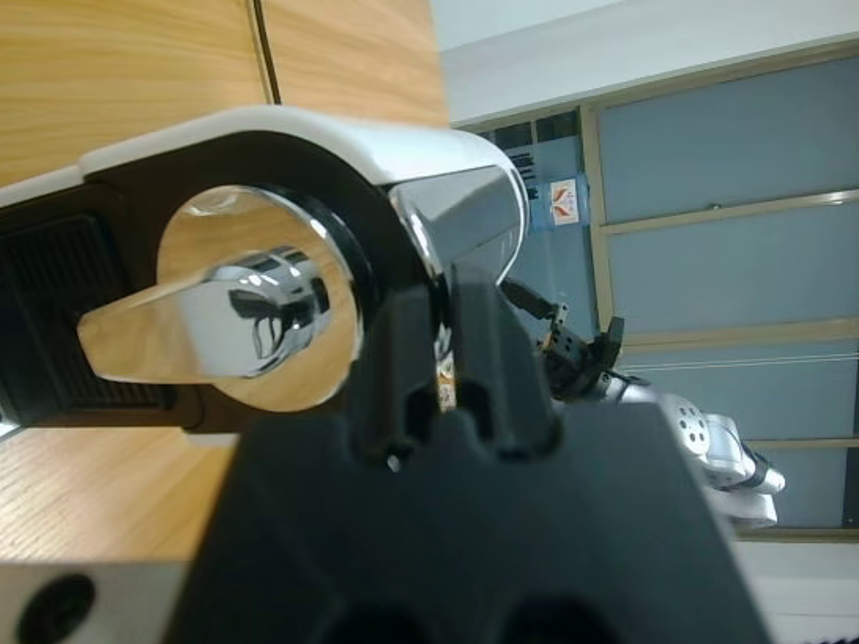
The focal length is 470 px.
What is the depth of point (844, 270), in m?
2.151
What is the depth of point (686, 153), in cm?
219.6
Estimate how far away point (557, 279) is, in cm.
255.4
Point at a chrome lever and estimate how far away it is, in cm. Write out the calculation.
Position in the image: (227, 318)
Edge pixels: (94, 370), (325, 290)
Size in the image = sqrt((325 - 94)^2 + (370 - 290)^2) = 244 px
Physical size ≈ 6.0 cm
Distance = focal length * physical size / size in the image = 470 * 6.0 / 244 = 11.6 cm
